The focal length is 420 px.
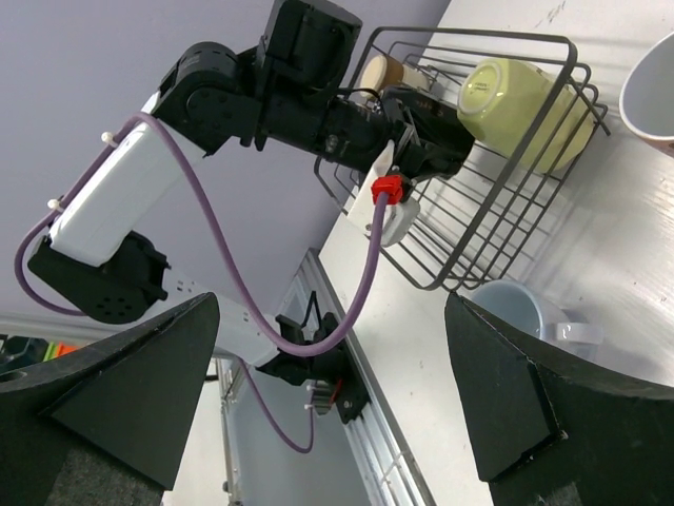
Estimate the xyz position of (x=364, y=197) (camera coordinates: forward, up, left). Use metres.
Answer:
(0.330, 0.042, -0.015)

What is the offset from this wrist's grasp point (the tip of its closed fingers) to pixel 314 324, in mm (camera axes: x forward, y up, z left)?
(654, -123, 55)

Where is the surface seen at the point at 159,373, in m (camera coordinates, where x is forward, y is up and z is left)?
(0.103, -0.031, 0.046)

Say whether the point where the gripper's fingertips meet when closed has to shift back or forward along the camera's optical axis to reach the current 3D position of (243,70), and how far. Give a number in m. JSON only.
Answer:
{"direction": "forward", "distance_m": 0.195}

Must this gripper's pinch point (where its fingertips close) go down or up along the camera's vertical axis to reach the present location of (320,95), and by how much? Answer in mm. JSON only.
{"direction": "up", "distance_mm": 148}

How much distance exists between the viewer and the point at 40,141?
2.139 feet

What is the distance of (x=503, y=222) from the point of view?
484 millimetres

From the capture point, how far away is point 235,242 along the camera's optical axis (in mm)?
854

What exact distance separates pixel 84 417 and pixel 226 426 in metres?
1.180

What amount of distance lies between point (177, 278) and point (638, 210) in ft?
1.610

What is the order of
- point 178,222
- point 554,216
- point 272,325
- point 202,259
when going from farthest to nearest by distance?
point 202,259 > point 178,222 > point 272,325 > point 554,216

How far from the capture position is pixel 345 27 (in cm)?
30.9

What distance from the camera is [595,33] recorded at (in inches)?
17.33

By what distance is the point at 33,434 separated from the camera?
6.2 cm

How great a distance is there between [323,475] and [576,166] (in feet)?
1.926

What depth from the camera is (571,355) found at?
8.8 centimetres

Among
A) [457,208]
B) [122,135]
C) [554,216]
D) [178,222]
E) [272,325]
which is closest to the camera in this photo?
[122,135]

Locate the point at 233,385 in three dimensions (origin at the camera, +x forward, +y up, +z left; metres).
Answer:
(1.162, -0.378, 0.316)

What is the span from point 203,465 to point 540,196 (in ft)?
4.006

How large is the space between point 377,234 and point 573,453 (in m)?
0.247

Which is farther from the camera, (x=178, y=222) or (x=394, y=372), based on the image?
(x=178, y=222)

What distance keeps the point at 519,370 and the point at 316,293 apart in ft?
2.477

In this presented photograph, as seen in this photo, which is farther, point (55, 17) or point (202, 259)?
point (202, 259)

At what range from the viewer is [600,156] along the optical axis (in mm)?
402

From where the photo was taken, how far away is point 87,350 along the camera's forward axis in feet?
0.300

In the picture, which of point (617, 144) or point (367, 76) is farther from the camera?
point (367, 76)

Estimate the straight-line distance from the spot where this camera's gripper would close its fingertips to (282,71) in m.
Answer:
0.244
